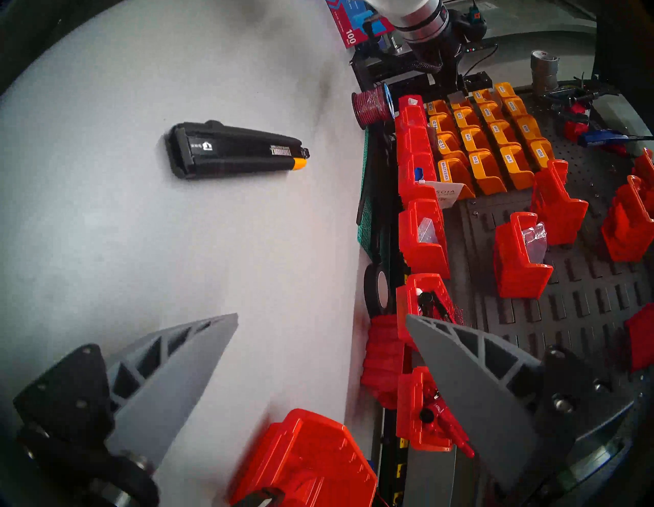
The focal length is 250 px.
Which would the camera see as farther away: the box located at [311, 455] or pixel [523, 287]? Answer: Pixel [523, 287].
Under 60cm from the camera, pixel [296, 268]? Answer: Yes.
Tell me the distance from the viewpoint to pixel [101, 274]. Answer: Roughly 12.1cm.
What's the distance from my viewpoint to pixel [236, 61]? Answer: Roughly 23.8cm.
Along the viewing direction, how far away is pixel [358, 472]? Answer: Roughly 23.3cm.
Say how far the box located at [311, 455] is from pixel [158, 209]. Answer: Roughly 26.7cm.
